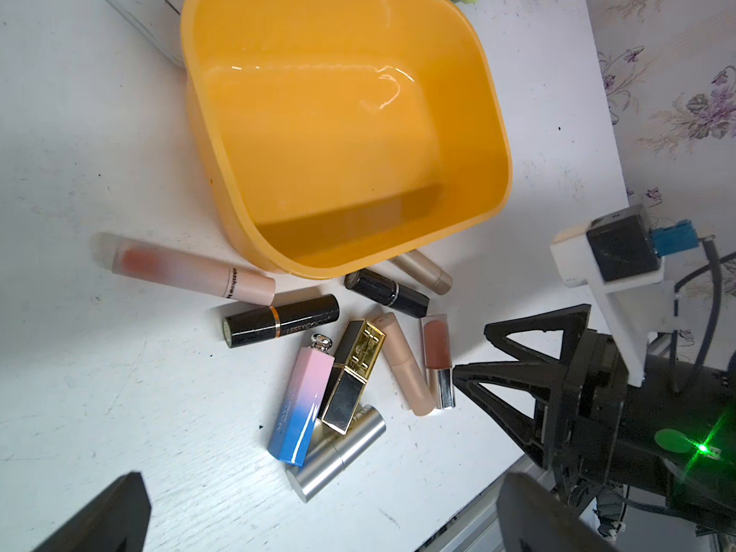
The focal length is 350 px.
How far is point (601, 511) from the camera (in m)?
0.423
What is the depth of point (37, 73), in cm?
19.0
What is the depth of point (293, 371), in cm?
24.4
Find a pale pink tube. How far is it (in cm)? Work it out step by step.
Position in the image: (398, 352)
Edge pixels: (380, 316), (426, 414)
Size in the image = sqrt((426 - 380)^2 + (414 - 316)^2) = 108 px
Physical size: about 8.6 cm
Depth = focal length * physical size / size in the image = 350 * 8.6 / 108 = 27.9 cm
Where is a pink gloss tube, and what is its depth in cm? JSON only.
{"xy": [177, 269], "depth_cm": 20.3}
